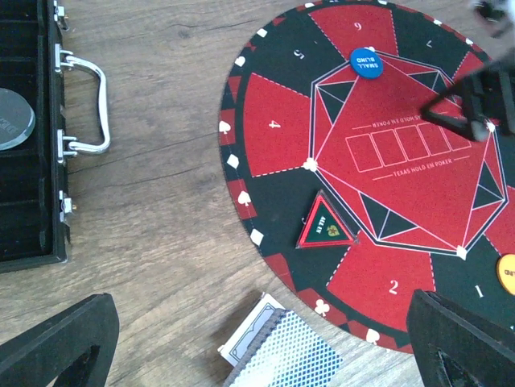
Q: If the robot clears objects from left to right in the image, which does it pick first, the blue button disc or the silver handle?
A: the silver handle
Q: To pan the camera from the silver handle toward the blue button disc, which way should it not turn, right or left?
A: left
